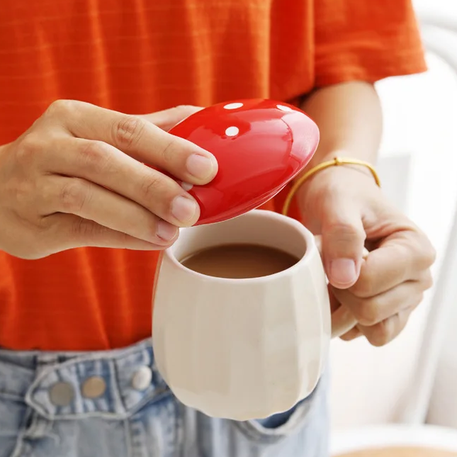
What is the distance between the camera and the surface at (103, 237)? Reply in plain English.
The surface at (103, 237) has a depth from the camera of 0.404 metres.
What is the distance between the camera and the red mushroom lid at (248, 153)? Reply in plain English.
The red mushroom lid at (248, 153) has a depth from the camera of 0.386 metres.
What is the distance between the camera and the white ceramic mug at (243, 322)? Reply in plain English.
The white ceramic mug at (243, 322) has a depth from the camera of 0.390 metres.
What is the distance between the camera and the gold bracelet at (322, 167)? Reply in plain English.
The gold bracelet at (322, 167) has a depth from the camera of 0.530 metres.
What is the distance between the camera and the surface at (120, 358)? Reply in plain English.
The surface at (120, 358) has a depth from the camera of 0.548 metres.
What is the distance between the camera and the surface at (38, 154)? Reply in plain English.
The surface at (38, 154) has a depth from the camera of 0.393 metres.
